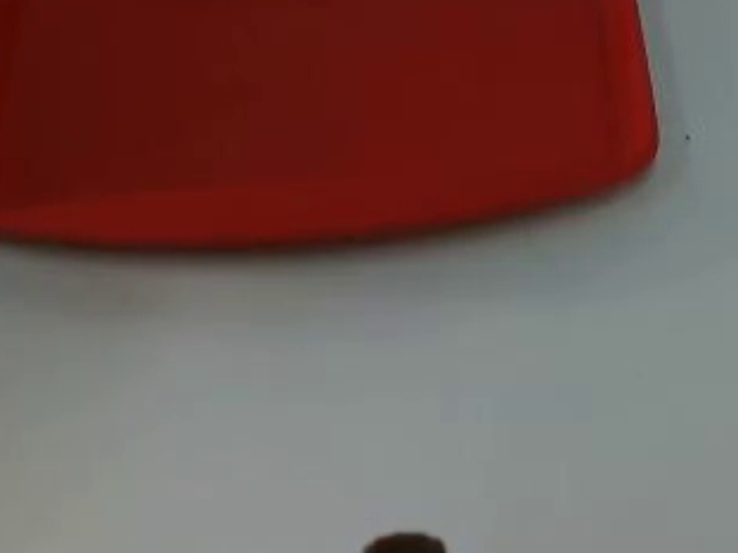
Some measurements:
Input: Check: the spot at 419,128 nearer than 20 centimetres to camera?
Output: No.
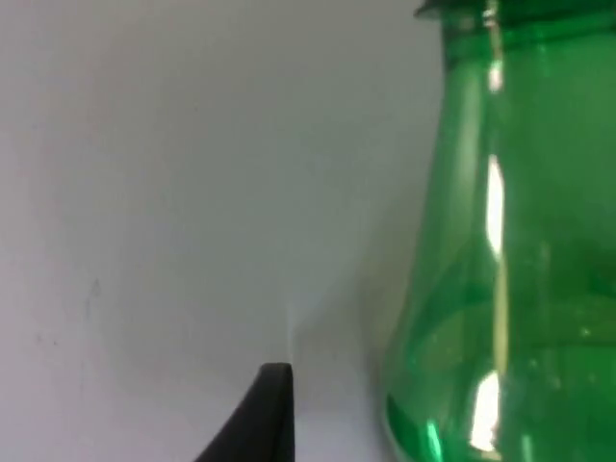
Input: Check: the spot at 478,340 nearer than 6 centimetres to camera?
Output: No.
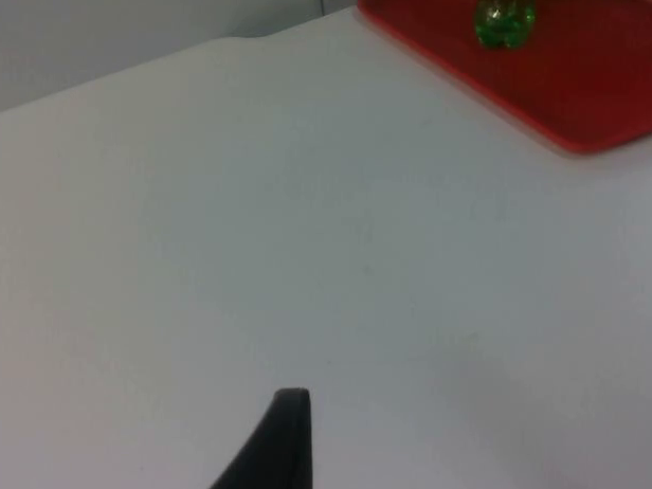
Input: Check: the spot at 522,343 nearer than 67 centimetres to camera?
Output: Yes.
